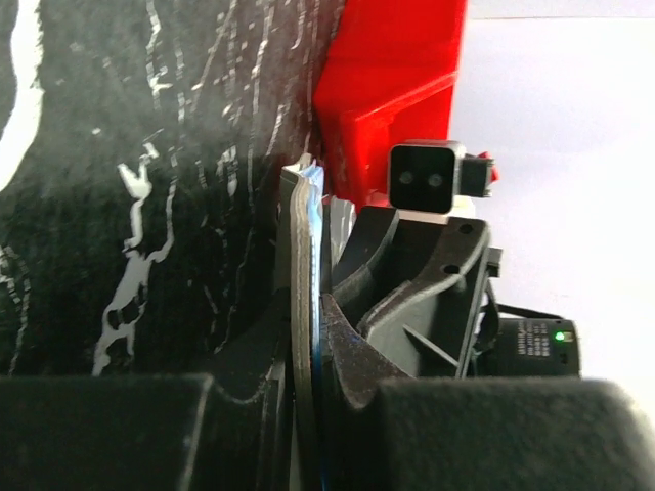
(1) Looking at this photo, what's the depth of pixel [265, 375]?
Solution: 7.7 centimetres
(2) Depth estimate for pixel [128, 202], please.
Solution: 11.3 centimetres
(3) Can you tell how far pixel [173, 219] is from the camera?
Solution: 13.4 centimetres
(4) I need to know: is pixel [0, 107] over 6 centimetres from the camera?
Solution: yes
